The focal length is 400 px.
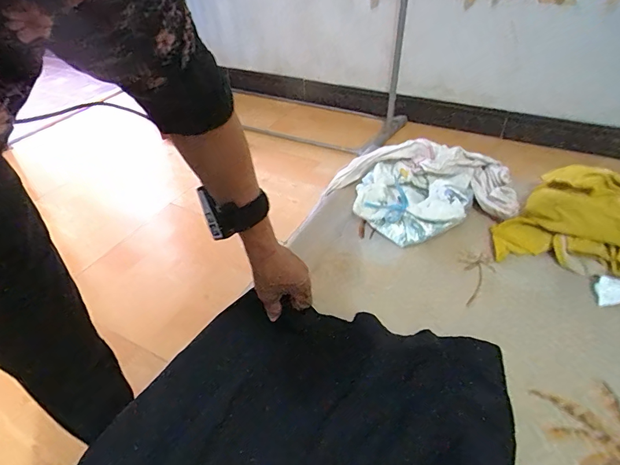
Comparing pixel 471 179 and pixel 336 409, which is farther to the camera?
pixel 471 179

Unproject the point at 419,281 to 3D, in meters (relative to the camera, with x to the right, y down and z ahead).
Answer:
(0.164, 0.073, 0.599)

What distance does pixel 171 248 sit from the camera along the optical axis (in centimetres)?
157.8

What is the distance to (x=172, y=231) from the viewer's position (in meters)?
1.592

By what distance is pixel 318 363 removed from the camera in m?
0.504

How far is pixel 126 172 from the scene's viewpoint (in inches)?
63.89

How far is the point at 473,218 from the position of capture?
2.307ft

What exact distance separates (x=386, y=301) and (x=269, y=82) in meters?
2.132

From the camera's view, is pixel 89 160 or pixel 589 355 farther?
pixel 89 160

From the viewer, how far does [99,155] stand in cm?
162.3

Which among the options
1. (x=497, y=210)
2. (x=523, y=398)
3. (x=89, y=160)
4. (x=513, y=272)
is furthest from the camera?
(x=89, y=160)

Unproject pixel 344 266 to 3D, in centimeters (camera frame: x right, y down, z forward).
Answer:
(5.4, 5.4, 62.8)

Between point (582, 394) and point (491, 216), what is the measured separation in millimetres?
319

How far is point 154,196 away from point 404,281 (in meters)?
1.295

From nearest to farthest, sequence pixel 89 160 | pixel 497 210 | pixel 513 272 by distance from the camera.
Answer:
1. pixel 513 272
2. pixel 497 210
3. pixel 89 160

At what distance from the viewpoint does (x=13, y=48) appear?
0.155 meters

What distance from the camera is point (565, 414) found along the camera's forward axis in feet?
1.461

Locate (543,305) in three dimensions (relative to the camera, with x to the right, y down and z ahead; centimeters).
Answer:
(33.2, 10.3, 56.7)

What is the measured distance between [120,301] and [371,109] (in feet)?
4.930

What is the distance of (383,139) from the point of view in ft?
6.942

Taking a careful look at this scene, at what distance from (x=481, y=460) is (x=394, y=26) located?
173.3 cm

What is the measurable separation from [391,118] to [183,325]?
140.6 cm

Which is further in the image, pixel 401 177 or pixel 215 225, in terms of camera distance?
pixel 401 177
